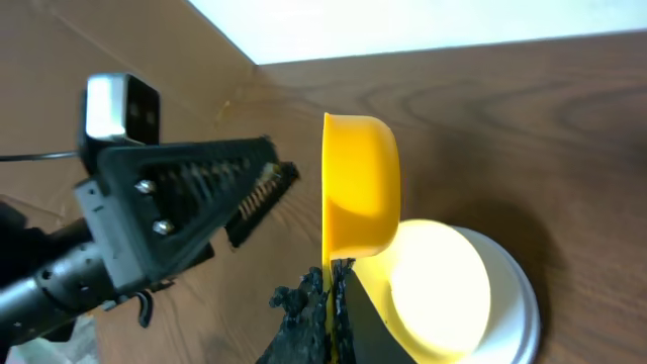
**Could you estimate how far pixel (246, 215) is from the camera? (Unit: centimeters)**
Somewhere near 25.5 cm.

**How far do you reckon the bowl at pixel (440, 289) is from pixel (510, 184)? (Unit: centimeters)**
Around 13.9 cm.

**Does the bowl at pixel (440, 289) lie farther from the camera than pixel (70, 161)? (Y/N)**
N

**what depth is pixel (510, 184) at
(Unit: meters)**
Pixel (510, 184) sits about 0.333 m away.

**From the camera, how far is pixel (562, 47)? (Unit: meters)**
Roughly 0.370 m from the viewpoint.

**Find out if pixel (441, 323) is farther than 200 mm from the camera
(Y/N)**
Y

